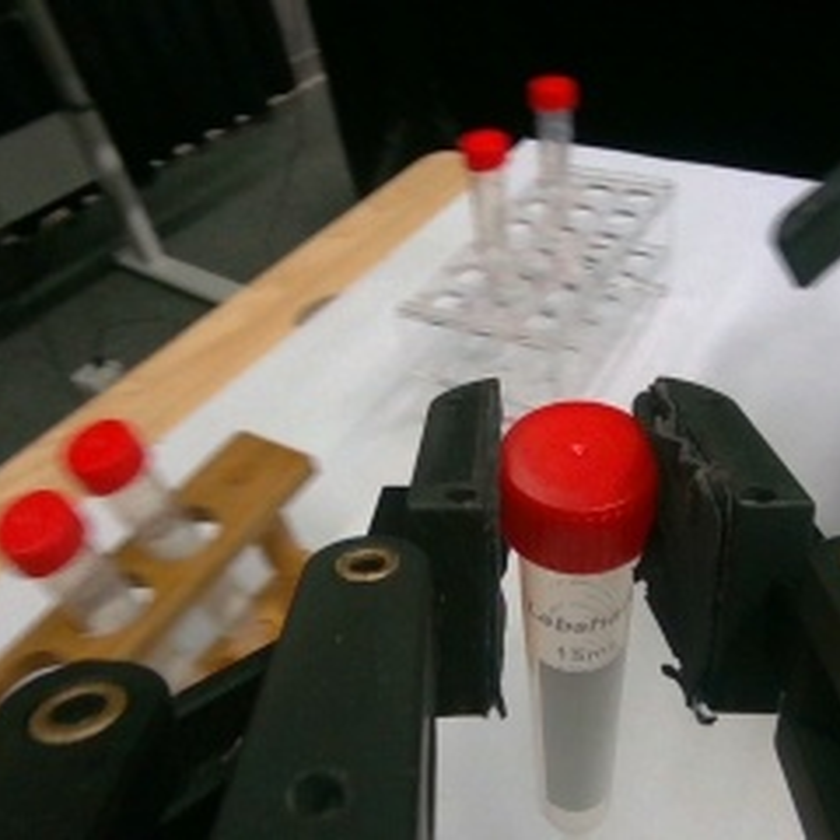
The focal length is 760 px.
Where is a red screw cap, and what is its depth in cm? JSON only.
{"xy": [103, 453], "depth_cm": 20.7}
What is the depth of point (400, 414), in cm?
40.7
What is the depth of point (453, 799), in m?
0.26
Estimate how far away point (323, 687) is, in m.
0.06
